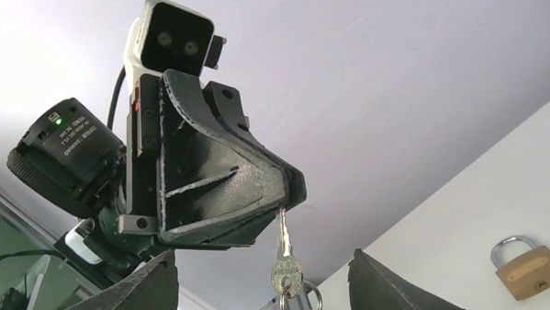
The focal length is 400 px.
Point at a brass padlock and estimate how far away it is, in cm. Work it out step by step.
Position in the image: (533, 271)
Endpoints: (503, 282), (548, 248)
Size in pixels = √((548 - 503)² + (282 - 248)²) = 56 px
True size ≈ 6.7 cm
Distance from the camera = focal length × true size / size in pixels = 400 × 6.7 / 56 = 47.9 cm
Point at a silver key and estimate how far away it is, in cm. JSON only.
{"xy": [286, 271], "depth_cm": 15.8}
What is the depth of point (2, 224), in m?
0.746
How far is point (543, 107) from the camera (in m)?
0.710
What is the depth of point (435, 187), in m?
0.811
